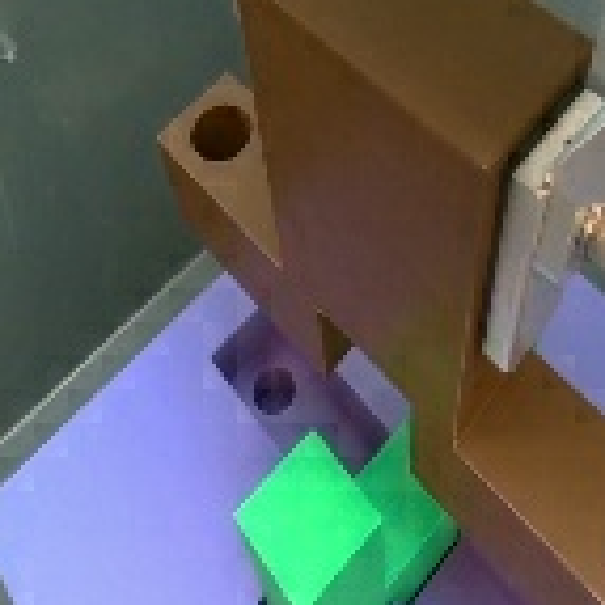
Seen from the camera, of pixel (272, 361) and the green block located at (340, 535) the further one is pixel (272, 361).
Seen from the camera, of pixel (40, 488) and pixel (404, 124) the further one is pixel (40, 488).
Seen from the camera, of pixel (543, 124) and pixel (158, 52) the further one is pixel (158, 52).
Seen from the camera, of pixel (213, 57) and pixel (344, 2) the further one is pixel (213, 57).
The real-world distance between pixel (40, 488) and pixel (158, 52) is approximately 16.2 cm.
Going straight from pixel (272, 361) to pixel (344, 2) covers 18.6 cm.
